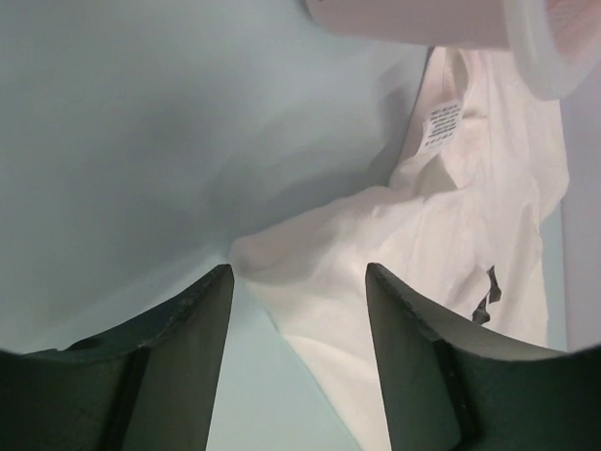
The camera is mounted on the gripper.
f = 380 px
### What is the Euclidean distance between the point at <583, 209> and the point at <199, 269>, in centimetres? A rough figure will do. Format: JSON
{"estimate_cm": 56}

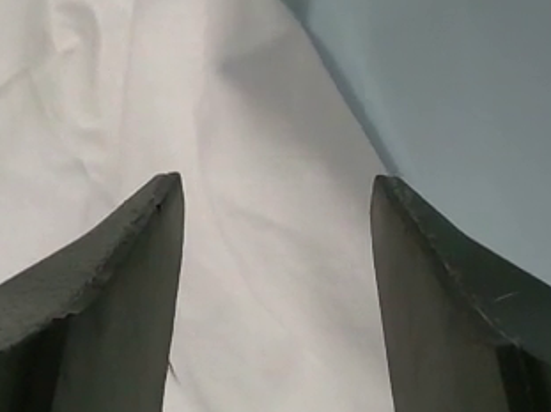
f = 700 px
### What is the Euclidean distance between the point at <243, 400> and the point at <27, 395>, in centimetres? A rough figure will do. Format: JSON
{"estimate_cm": 21}

